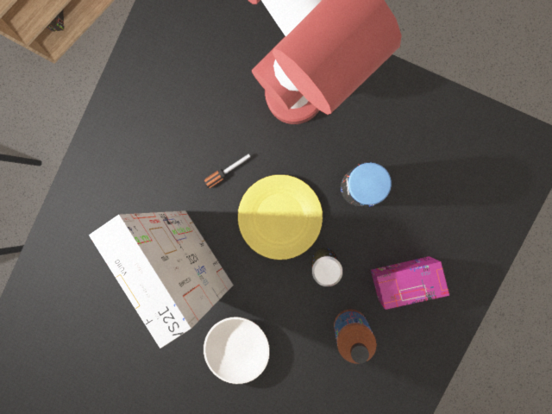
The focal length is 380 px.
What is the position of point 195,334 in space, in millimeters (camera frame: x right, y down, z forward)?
(-175, 275, 824)

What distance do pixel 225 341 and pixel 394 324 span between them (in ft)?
1.17

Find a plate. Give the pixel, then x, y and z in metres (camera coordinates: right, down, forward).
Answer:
[279, 216], at (0.008, 0.021, 0.801)

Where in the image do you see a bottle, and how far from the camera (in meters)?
(354, 336), 0.670 meters

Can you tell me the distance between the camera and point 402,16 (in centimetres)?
158.4

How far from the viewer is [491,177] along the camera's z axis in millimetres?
764

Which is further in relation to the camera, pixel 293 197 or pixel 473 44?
pixel 473 44

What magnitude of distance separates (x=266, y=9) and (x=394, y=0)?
1038 millimetres

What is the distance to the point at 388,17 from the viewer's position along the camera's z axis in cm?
36.2

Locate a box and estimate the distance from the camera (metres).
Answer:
(410,282), 0.709 metres

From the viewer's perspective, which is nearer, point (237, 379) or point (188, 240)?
point (188, 240)

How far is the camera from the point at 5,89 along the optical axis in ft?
5.75

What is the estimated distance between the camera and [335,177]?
31.23 inches

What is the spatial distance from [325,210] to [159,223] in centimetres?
33.5

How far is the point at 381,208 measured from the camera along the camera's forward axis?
78.5 cm

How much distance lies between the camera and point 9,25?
61.03 inches

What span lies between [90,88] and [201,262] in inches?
53.97

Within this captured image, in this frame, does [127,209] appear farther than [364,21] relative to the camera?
Yes

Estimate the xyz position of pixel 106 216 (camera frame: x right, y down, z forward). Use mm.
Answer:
(-374, 22, 840)

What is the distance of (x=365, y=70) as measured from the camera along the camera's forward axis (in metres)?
0.38

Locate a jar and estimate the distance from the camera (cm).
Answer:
(366, 185), 64.0 cm
